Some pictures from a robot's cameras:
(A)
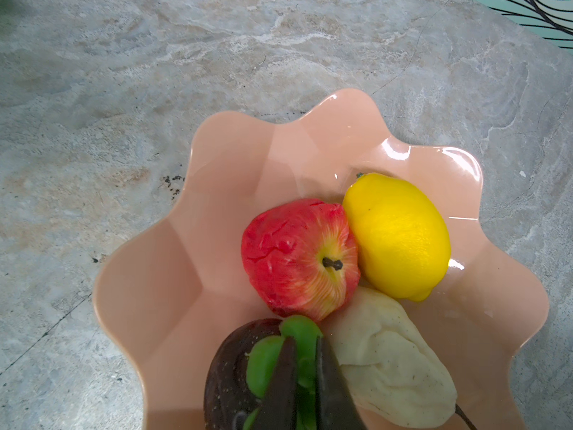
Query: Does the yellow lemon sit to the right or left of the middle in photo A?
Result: Right.
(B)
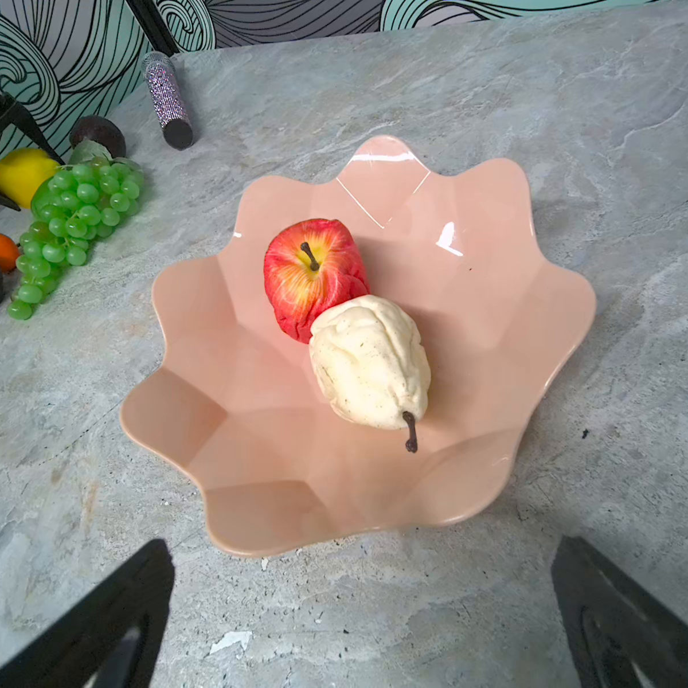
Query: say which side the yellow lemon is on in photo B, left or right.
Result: Left.
